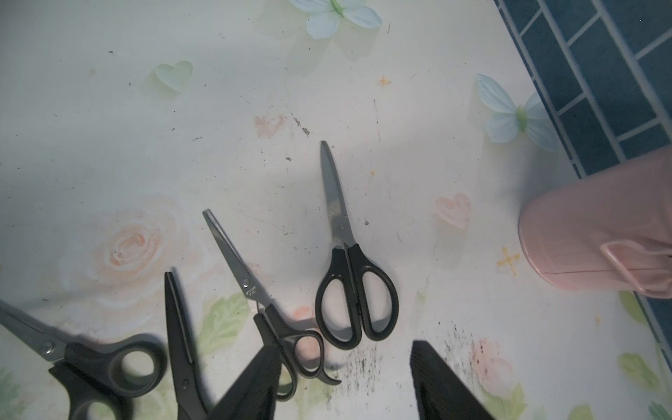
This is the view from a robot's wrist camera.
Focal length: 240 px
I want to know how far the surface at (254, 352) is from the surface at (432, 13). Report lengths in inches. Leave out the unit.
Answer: 15.9
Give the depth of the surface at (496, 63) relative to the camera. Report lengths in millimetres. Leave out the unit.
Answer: 292
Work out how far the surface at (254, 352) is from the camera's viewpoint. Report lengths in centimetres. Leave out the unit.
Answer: 18.3
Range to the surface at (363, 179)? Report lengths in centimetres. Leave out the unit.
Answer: 23.0
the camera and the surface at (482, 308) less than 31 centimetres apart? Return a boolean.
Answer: true
